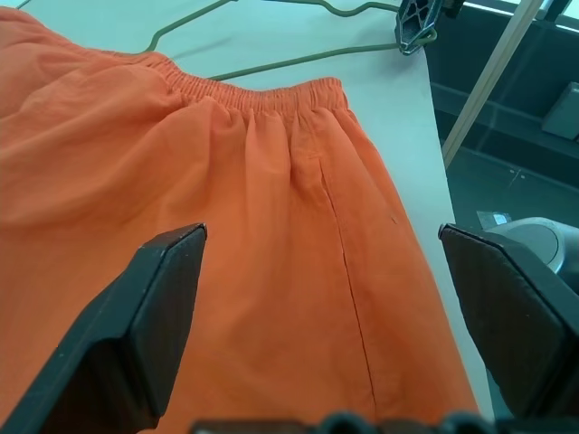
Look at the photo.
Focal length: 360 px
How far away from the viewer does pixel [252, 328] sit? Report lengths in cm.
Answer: About 14.5cm
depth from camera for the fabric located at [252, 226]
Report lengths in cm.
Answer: About 17.2cm
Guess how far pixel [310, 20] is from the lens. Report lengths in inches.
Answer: About 14.1in
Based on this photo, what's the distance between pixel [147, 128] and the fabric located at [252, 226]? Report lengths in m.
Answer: About 0.099m
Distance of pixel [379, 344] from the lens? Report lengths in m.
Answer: About 0.143m
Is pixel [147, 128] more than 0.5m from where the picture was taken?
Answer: No
